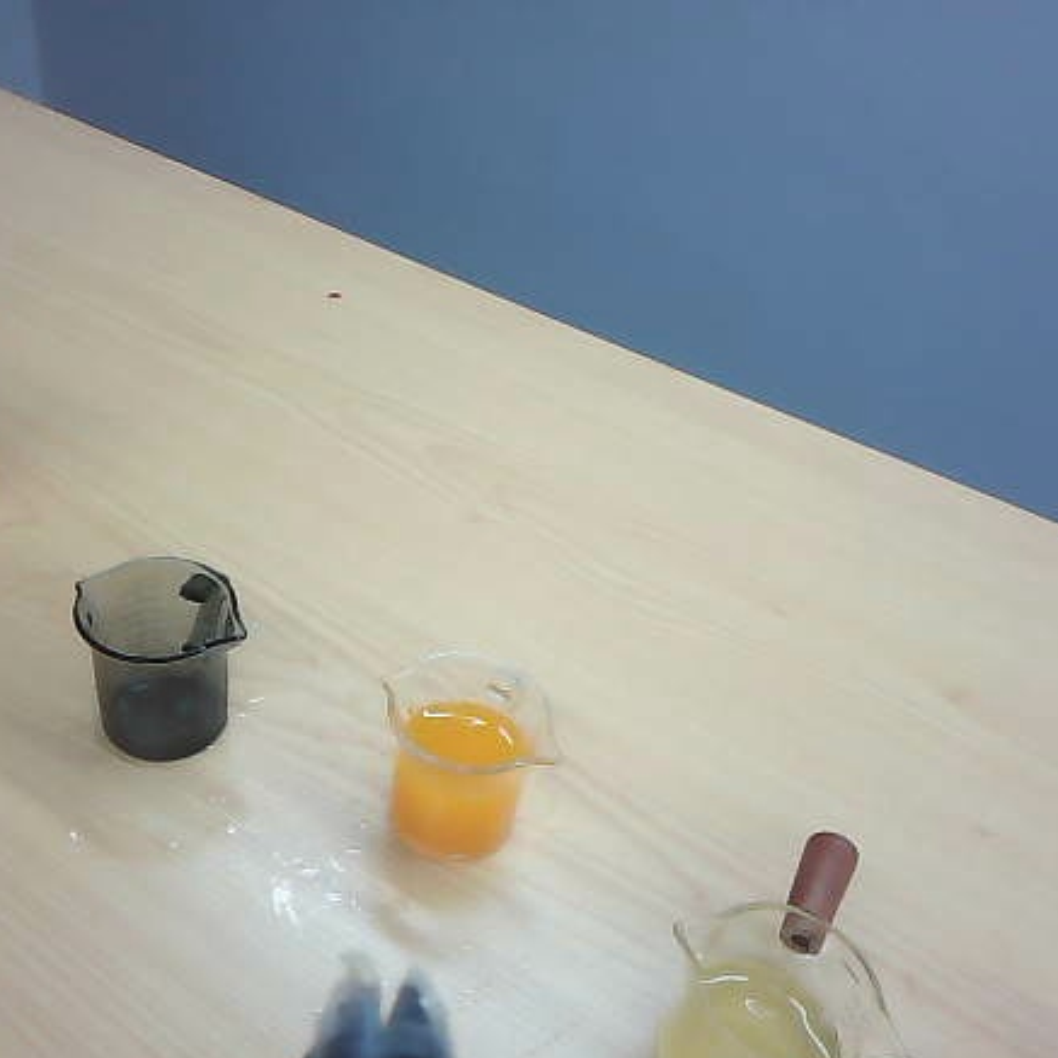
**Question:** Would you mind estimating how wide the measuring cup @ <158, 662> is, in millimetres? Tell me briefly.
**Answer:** Somewhere near 57 millimeters.

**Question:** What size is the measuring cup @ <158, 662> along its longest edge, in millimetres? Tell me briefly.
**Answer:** 81 millimeters end to end.

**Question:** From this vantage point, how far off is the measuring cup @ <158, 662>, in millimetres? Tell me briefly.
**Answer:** About 405 millimeters.

